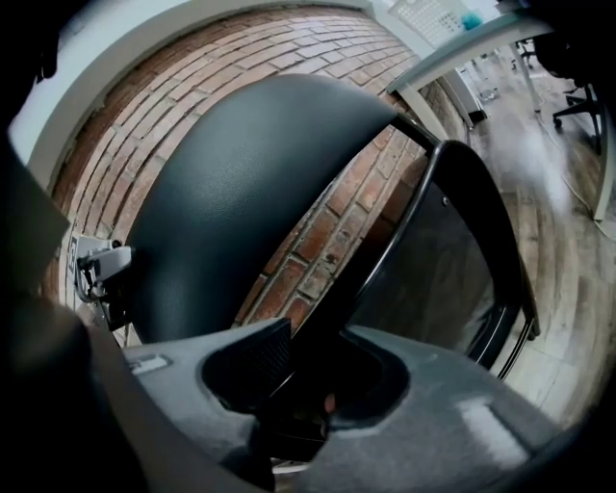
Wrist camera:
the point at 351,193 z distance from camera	31.7cm
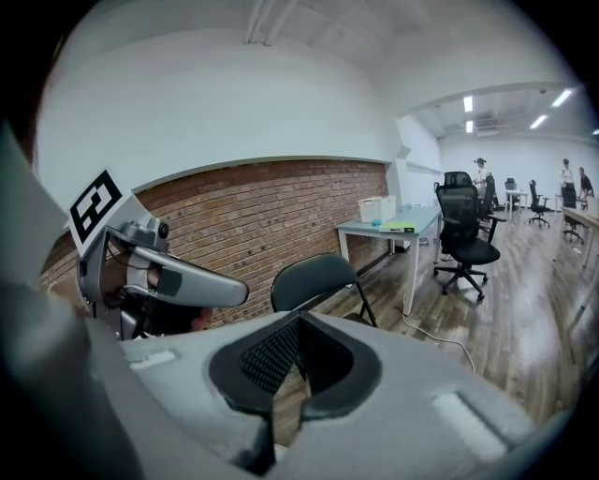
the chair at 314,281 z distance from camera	63.2cm
